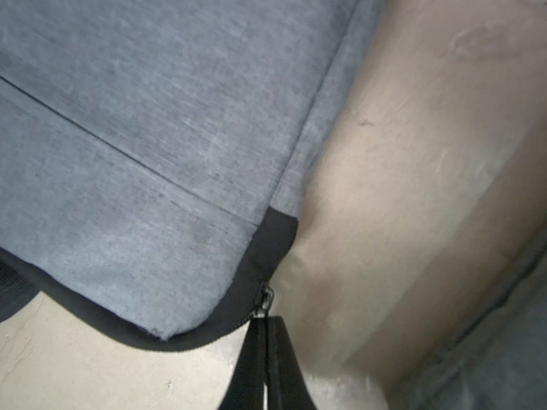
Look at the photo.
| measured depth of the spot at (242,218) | 3.5 in |
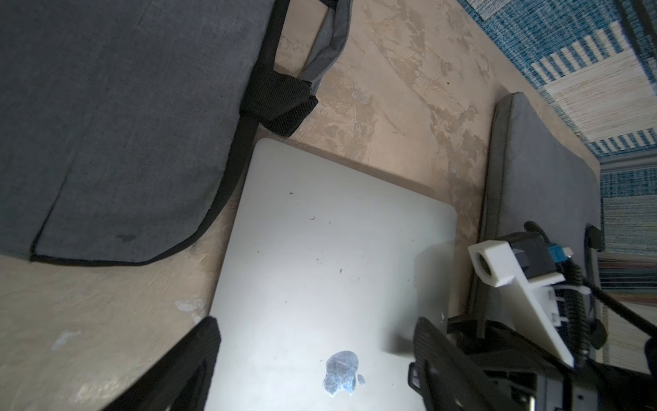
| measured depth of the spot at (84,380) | 5.1 in |
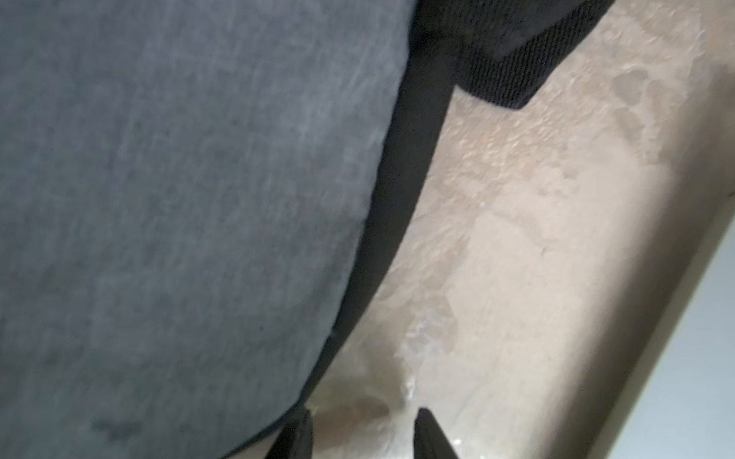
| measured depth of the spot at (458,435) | 4.0 in |
